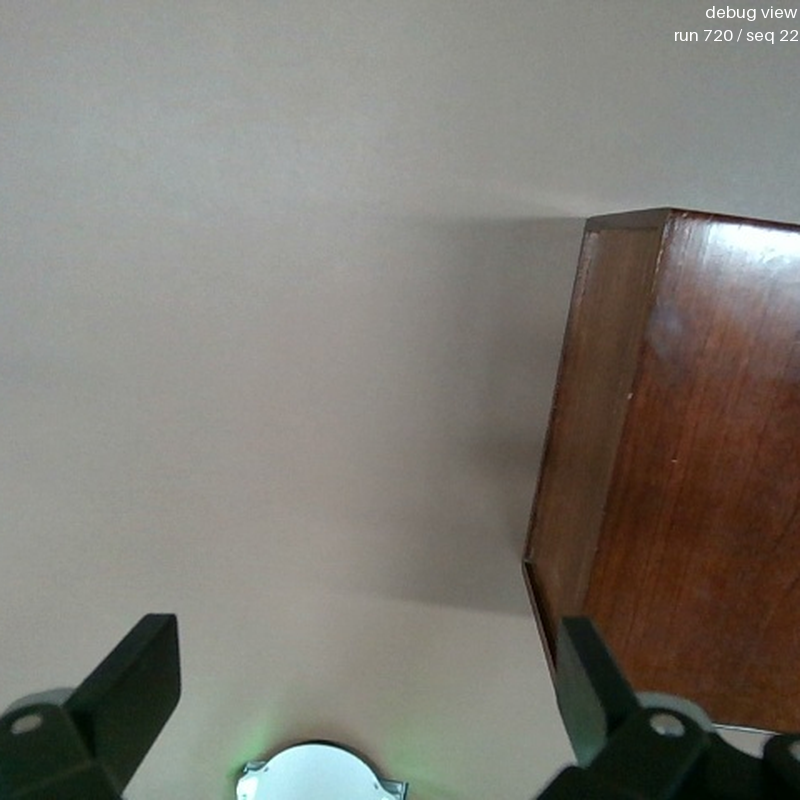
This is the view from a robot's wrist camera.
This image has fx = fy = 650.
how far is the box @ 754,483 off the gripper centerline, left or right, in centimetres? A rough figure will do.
Maybe 23 centimetres to the right.
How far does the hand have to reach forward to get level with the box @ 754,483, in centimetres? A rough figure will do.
25 centimetres in the pointing direction.
